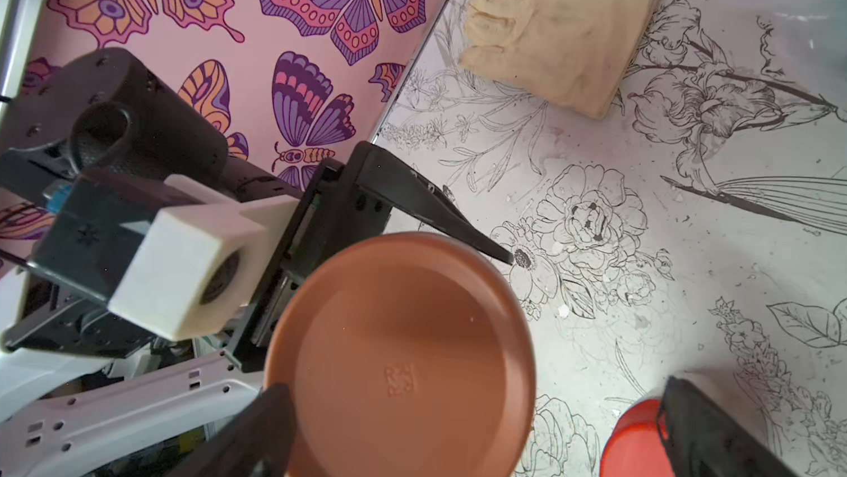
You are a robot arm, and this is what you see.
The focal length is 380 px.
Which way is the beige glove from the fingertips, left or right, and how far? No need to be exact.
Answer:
3 inches right.
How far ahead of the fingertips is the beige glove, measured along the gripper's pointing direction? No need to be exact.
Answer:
About 15 inches.
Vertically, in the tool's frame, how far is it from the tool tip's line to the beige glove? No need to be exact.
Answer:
2 inches up.
